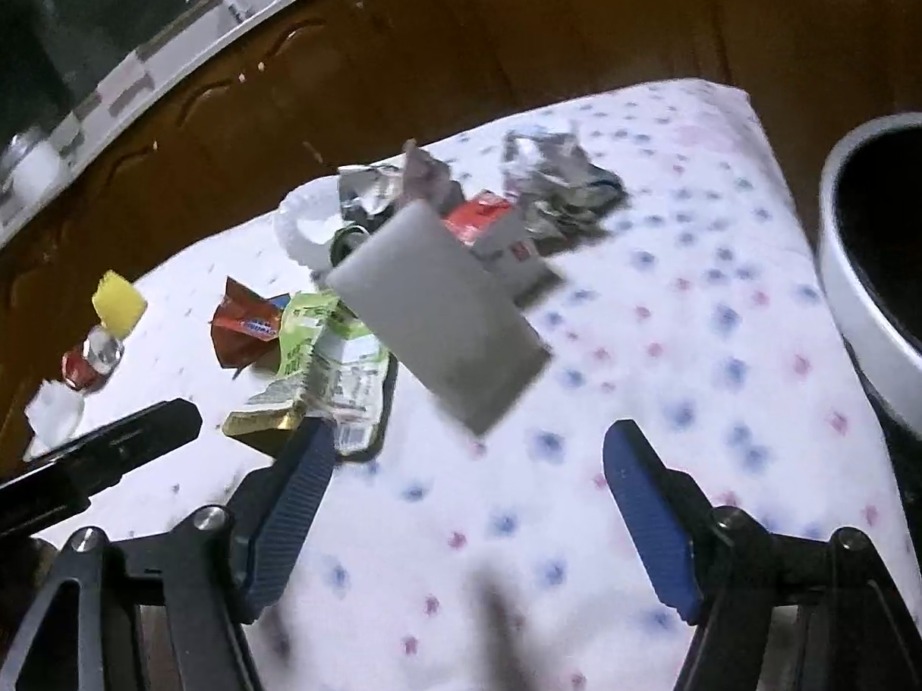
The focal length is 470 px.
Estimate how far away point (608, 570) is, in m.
0.129
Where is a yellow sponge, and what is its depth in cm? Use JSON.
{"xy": [118, 302], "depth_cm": 49.2}
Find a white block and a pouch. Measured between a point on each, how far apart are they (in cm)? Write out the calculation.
White block: pixel (440, 312), depth ≈ 18.1 cm
Pouch: pixel (325, 365), depth ≈ 24.2 cm
Offset across the image ≈ 7.2 cm
Depth offset = 24.2 - 18.1 = 6.1 cm
Straight-line distance = sqrt(offset across the image^2 + depth offset^2) = sqrt(7.2^2 + 6.1^2) = 9.4 cm
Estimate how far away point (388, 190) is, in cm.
24.2
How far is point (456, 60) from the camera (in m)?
1.404
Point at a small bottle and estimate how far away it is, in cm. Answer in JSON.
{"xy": [90, 362], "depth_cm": 41.9}
